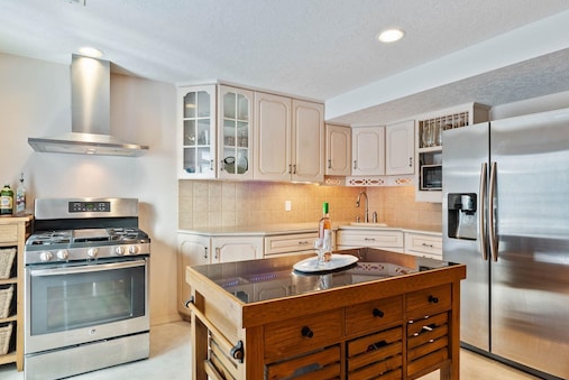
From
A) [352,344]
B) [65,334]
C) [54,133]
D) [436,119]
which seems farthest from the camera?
[436,119]

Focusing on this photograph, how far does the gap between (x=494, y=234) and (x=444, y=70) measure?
1.29m

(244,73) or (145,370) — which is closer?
(145,370)

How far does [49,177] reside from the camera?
279 cm

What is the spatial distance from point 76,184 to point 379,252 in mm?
2561

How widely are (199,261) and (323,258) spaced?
175 cm

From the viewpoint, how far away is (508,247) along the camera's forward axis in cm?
239

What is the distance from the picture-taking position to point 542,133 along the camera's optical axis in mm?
2241

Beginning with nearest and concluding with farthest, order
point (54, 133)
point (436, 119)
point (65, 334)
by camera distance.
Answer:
point (65, 334) < point (54, 133) < point (436, 119)

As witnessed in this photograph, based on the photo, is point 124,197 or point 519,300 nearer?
point 519,300

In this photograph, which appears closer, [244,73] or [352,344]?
[352,344]

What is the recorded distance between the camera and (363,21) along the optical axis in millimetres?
2123

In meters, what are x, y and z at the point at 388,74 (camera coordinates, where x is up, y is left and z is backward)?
(1.02, -0.92, -3.02)

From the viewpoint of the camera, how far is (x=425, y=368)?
162 centimetres

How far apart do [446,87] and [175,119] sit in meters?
2.45

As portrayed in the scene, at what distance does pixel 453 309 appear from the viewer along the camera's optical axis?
175 cm

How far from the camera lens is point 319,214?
4.27m

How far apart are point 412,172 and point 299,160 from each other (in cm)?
122

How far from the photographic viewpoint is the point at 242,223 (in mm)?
3695

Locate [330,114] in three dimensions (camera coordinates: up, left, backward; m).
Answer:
(0.84, -0.52, -3.83)

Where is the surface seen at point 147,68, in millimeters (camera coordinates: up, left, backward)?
(1046, 1187, -2926)

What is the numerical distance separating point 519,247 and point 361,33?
1.82 m

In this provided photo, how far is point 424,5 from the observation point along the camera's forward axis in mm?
1936
